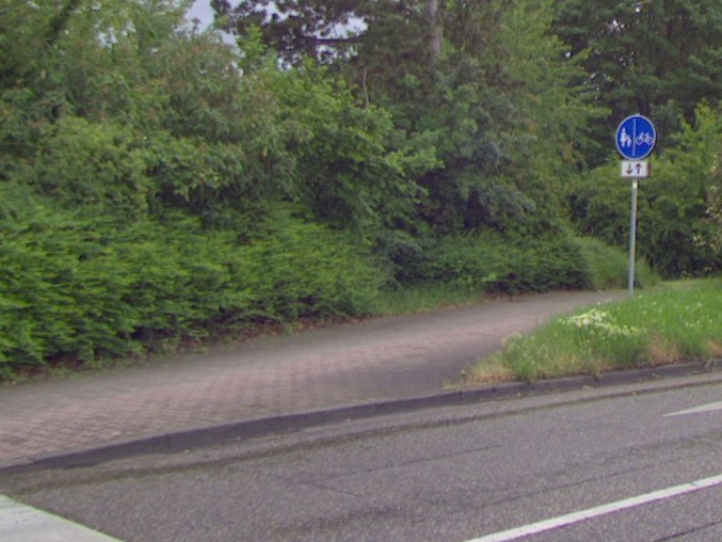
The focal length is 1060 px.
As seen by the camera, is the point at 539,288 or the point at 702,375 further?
the point at 539,288

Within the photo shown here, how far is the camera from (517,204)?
74.1 feet

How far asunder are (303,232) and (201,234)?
2744mm

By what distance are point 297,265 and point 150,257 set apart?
351 centimetres

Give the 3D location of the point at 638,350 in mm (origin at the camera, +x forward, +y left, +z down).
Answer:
(11735, -3121, 860)

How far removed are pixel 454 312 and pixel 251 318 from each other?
4.27 m

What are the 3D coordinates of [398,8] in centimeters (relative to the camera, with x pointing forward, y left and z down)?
(2323, -84, -559)

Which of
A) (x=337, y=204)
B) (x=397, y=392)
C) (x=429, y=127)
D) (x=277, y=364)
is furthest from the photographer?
(x=429, y=127)

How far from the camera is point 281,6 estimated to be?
2365cm

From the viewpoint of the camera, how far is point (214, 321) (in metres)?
15.2

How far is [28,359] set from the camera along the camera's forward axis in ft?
38.1

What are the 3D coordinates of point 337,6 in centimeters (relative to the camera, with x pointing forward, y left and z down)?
(2505, 54, -604)

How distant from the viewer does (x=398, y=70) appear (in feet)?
74.6

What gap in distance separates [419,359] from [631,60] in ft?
113

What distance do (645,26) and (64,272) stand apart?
35472mm

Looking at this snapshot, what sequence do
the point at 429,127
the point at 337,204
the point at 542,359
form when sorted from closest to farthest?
the point at 542,359
the point at 337,204
the point at 429,127

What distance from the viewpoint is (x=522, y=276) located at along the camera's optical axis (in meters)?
23.6

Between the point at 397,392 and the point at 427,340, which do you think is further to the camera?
the point at 427,340

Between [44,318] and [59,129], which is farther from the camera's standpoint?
[59,129]

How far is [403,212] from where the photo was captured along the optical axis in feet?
74.1

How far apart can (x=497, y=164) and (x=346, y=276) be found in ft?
25.8

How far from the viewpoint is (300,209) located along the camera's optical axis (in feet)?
56.5

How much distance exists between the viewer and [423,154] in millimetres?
19005
